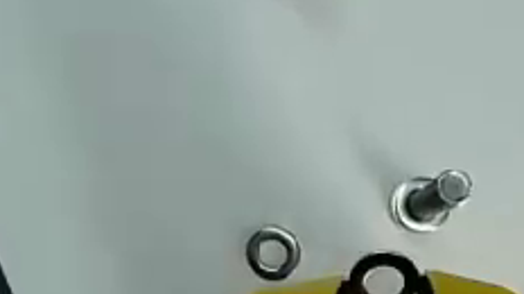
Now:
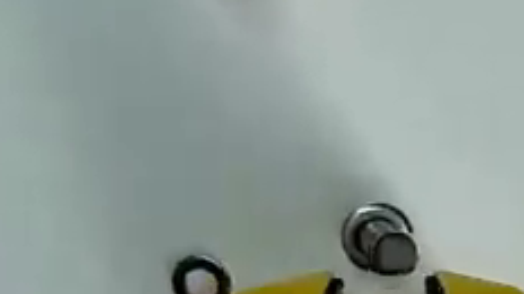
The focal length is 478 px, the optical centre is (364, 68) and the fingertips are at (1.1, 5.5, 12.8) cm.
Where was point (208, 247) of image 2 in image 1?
[277, 220]
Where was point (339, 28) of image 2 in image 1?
[388, 42]
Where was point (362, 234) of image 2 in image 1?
[416, 214]
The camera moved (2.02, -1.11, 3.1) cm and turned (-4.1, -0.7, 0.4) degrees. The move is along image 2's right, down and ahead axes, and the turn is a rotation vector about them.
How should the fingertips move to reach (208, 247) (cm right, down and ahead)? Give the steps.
Match in image 1: (277, 220)
Lens distortion: too large to triangulate
Estimated depth ≈ 13.9 cm
Right of the camera ≈ -5.0 cm
Down from the camera ≈ 5.7 cm
From the fingertips = (right, down, depth) − fingertips = (-5.0, 5.7, 13.9) − (1.1, 5.5, 12.8) = (-6.1, 0.2, 1.1) cm
If I closed now, would that point be between the fingertips? no
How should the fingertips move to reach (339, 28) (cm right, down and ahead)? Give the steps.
Match in image 1: (388, 42)
Lens distortion: small
With the camera's turn undone = (388, 42) rotated by (4.1, 0.7, -0.4) degrees = (394, 7)
Parallax in x = 394 − 339 = 55 px
Pixels from centre = 394 − 364 = 30 px
Depth = (focal length × move right − pixels from centre × move ahead) ÷ parallax = (478 × 2.02 − 30 × 3.1) ÷ 55 = (965.56 − 93) ÷ 55 = 872.56 ÷ 55 = 15.9 cm
Right of the camera = (x − centre x) × depth ÷ focal length = (339 − 364) × 15.9 ÷ 478 = -0.8 cm
Down from the camera = (y − centre y) × depth ÷ focal length = (28 − 68) × 15.9 ÷ 478 = -1.3 cm
From the fingertips = (right, down, depth) − fingertips = (-0.8, -1.3, 15.9) − (1.1, 5.5, 12.8) = (-1.9, -6.8, 3.1) cm
If I closed now, would that point be between the fingertips? no
